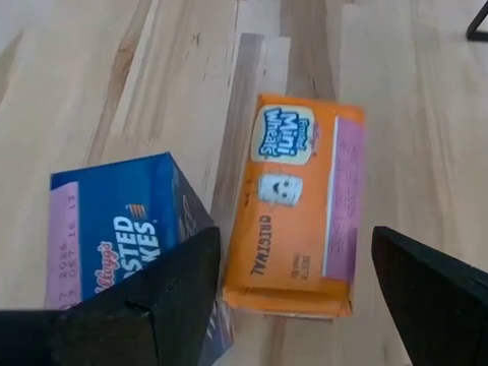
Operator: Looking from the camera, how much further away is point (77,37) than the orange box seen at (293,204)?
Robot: 7.9 in
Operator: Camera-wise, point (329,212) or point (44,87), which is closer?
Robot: point (329,212)
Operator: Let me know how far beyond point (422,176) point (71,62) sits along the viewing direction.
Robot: 2.2 in
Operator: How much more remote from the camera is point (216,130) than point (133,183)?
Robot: 5.9 in
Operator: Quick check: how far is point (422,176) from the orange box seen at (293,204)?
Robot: 7.0 in
